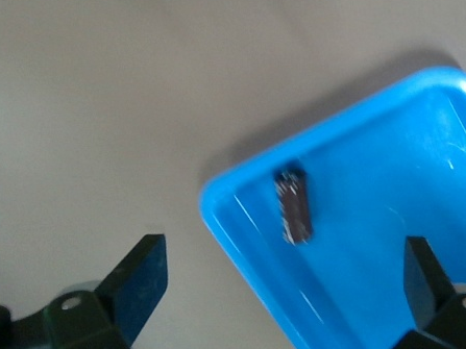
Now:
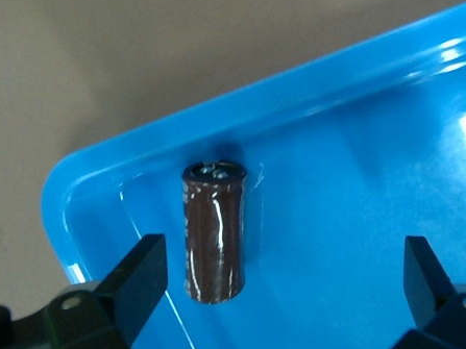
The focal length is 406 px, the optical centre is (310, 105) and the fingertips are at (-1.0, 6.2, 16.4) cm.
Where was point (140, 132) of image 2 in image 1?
[245, 163]
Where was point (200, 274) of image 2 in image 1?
[291, 228]
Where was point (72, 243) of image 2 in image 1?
[220, 226]
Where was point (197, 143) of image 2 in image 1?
[277, 164]
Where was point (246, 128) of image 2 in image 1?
[301, 152]
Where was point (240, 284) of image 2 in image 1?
[311, 232]
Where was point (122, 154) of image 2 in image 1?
[237, 176]
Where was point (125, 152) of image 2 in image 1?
[239, 174]
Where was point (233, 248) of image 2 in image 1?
[305, 214]
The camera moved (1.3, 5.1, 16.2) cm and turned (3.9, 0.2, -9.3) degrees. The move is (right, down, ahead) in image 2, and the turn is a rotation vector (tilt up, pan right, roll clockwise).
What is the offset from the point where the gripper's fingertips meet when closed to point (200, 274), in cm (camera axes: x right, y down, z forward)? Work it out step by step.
Same point in image 1: (291, 228)
Lens distortion: small
With the camera's turn undone = (291, 228) rotated by (-3.9, -0.2, 9.3) degrees = (267, 254)
Shift in x = 267 - 200 = 67 px
Pixels from centre = 267 - 310 = -43 px
Depth = (focal length * move right - pixels from centre * move ahead) / shift = (406 * 1.3 - (-43) * 16.2) / 67 = (527.8 - (-696.6)) / 67 = 1224.4 / 67 = 18.3 cm
Right of the camera = (x - centre x) * depth / focal length = (200 - 310) * 18.3 / 406 = -5.0 cm
Down from the camera = (y - centre y) * depth / focal length = (274 - 105) * 18.3 / 406 = 7.6 cm
From the fingertips = (right, down, depth) - fingertips = (-5.0, 7.6, 18.3) - (-1.0, 6.2, 16.4) = (-4.0, 1.4, 1.9) cm
Would closing now pinch that exact spot? no
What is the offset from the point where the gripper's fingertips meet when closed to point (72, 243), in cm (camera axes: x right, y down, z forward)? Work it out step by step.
Same point in image 1: (220, 226)
Lens distortion: small
With the camera's turn undone = (220, 226) rotated by (-3.9, -0.2, 9.3) degrees = (195, 240)
Shift in x = 195 - 72 = 123 px
Pixels from centre = 195 - 310 = -115 px
Depth = (focal length * move right - pixels from centre * move ahead) / shift = (406 * 1.3 - (-115) * 16.2) / 123 = (527.8 - (-1863)) / 123 = 2390.8 / 123 = 19.4 cm
Right of the camera ≈ -11.5 cm
Down from the camera ≈ 6.7 cm
From the fingertips = (right, down, depth) - fingertips = (-11.5, 6.7, 19.4) - (-1.0, 6.2, 16.4) = (-10.5, 0.5, 3.0) cm
Would closing now pinch that exact spot? no
